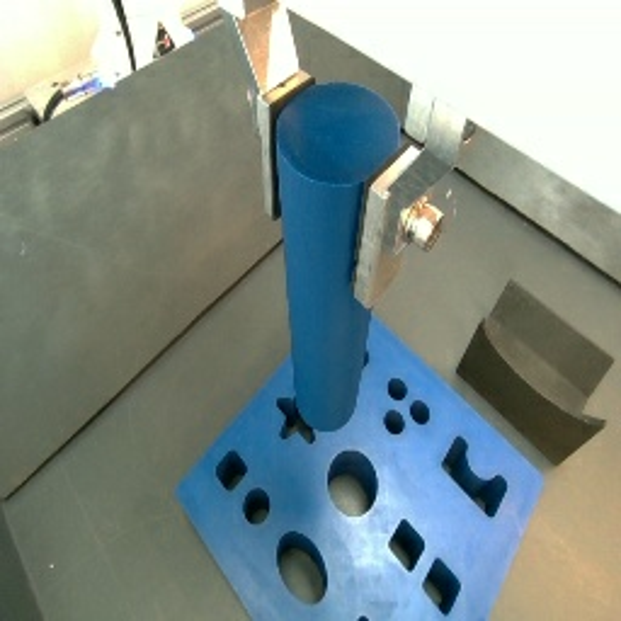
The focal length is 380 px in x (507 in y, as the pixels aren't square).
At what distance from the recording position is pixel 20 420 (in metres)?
0.367

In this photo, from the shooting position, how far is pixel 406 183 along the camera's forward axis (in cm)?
11.0

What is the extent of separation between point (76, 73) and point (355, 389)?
0.704 metres

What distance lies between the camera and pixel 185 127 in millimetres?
447

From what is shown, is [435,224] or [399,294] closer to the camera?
[435,224]

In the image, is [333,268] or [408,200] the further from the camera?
[333,268]

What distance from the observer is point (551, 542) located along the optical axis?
35.3cm

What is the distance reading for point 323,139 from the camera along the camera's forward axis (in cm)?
12.2

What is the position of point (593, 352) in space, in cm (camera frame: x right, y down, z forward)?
(31.2, 3.2, 40.5)

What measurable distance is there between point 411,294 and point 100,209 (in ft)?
1.210

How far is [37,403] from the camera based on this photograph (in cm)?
37.5

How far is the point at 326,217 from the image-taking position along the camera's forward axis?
12.1cm

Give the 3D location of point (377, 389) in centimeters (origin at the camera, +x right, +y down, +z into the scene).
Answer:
(7.2, 5.5, 36.9)

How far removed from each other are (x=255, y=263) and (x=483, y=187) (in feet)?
1.179

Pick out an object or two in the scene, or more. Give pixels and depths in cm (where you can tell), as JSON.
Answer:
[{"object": "blue block", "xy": [365, 498]}, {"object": "fixture", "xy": [534, 365], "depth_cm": 43.7}]

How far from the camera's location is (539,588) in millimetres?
336

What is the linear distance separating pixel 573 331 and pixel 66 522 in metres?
0.543

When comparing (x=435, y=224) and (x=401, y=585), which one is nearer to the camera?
(x=435, y=224)
